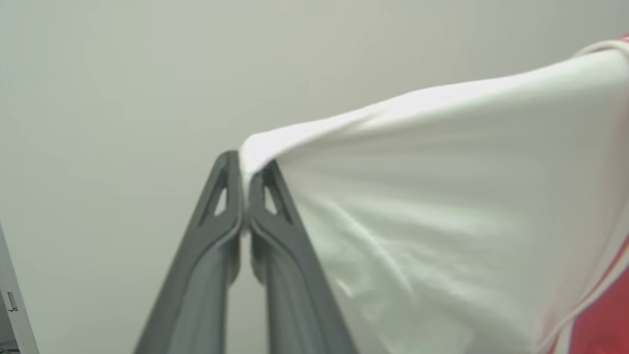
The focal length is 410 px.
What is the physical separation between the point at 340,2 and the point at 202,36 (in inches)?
6.44

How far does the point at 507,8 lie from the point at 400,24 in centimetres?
13.1

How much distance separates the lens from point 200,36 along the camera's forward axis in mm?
441

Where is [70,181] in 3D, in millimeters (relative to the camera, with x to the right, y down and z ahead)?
(-311, 8, 473)

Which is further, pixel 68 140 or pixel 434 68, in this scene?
pixel 434 68

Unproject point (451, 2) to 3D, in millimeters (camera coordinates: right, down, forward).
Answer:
(159, -205, 496)

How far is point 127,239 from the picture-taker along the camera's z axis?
523 mm

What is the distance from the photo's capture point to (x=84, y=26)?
1.325 feet

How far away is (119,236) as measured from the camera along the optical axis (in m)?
0.520

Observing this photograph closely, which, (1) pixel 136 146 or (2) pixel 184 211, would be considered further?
(2) pixel 184 211

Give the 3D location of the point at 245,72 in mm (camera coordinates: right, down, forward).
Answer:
(-81, -125, 470)

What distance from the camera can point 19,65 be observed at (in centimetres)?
40.2

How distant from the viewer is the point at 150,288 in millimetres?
561

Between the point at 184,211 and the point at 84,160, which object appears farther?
the point at 184,211

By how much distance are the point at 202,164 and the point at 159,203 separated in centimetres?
8.1

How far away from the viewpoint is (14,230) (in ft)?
1.580

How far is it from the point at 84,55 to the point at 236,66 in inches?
7.05

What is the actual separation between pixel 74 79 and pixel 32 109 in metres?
0.066

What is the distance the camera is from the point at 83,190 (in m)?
0.482

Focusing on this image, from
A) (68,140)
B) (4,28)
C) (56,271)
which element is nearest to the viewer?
(4,28)

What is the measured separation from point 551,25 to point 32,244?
0.725 metres

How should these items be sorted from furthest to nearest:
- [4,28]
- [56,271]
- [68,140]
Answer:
[56,271] > [68,140] > [4,28]

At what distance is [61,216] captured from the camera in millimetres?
489
